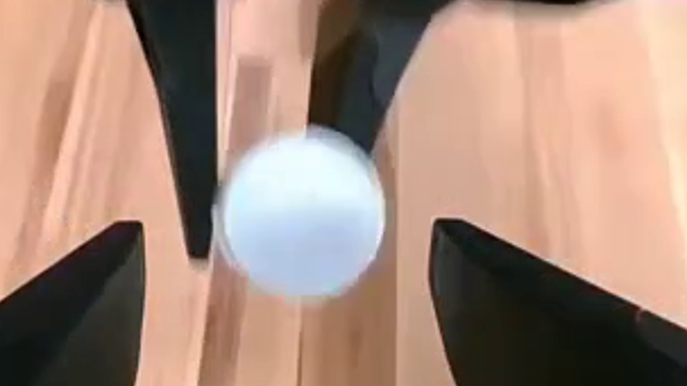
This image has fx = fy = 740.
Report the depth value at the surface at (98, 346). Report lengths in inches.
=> 3.1 inches
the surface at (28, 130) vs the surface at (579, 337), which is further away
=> The surface at (28, 130)
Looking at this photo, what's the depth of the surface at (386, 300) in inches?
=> 13.8 inches
